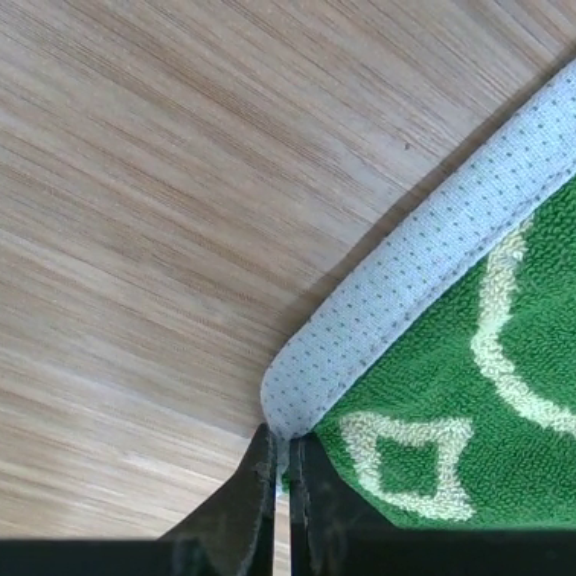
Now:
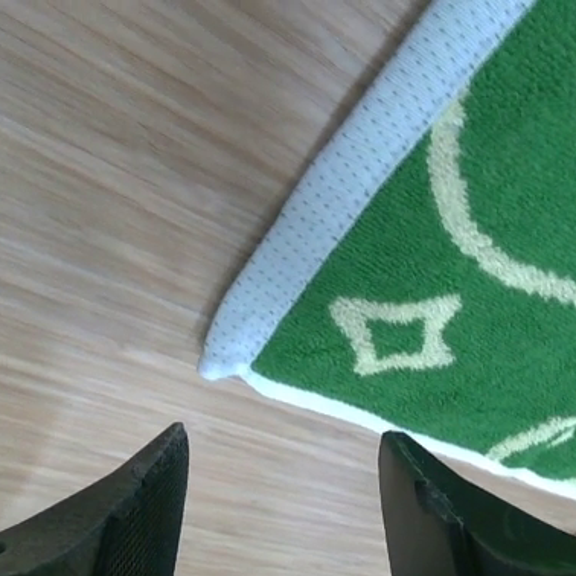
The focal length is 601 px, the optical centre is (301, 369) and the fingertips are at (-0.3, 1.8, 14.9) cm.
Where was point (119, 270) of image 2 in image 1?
[122, 379]
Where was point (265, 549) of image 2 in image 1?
out of view
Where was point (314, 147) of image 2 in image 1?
[342, 261]
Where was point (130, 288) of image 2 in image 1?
[134, 398]
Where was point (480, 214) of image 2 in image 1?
[509, 338]
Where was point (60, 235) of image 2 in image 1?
[59, 344]
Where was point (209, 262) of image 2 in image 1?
[218, 373]
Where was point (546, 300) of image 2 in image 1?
[559, 436]
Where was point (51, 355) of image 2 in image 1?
[51, 461]
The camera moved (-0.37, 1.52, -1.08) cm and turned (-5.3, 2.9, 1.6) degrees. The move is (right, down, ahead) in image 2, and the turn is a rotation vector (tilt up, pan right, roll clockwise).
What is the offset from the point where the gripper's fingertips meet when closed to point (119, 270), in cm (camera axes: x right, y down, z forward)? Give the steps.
Same point in image 1: (122, 379)
Lens distortion: small
With the camera's turn undone = (122, 379) rotated by (5.3, -2.9, -1.6) degrees = (87, 329)
Shift in y = 329 - 270 = 59 px
Pixels from centre = 329 - 369 = -40 px
Depth = (focal length * move down - pixels from centre * move ahead) / shift = (601 * 1.52 - (-40) * (-1.08)) / 59 = (913.52 - 43.2) / 59 = 870.32 / 59 = 14.8 cm
Right of the camera = (x - centre x) * depth / focal length = (119 - 301) * 14.8 / 601 = -4.5 cm
Down from the camera = (y - centre y) * depth / focal length = (270 - 369) * 14.8 / 601 = -2.4 cm
From the fingertips = (right, down, depth) - fingertips = (-4.5, -2.4, 14.8) - (-0.3, 1.8, 14.9) = (-4.2, -4.2, -0.1) cm
Between the fingers? no
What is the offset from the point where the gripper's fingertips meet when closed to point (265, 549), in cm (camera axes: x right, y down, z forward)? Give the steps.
Same point in image 1: out of view, so can't triangulate
Estimated depth: about 25.4 cm
Right of the camera = (x - centre x) * depth / focal length = (265 - 301) * 25.4 / 601 = -1.5 cm
Down from the camera = (y - centre y) * depth / focal length = (549 - 369) * 25.4 / 601 = 7.6 cm
From the fingertips = (right, down, depth) - fingertips = (-1.5, 7.6, 25.4) - (-0.3, 1.8, 14.9) = (-1.2, 5.8, 10.5) cm
Between the fingers? no
